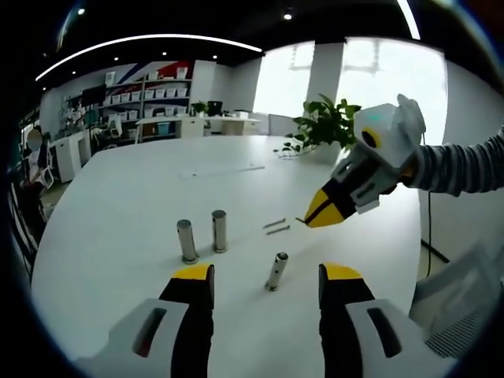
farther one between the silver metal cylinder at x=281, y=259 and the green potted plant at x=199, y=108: The green potted plant.
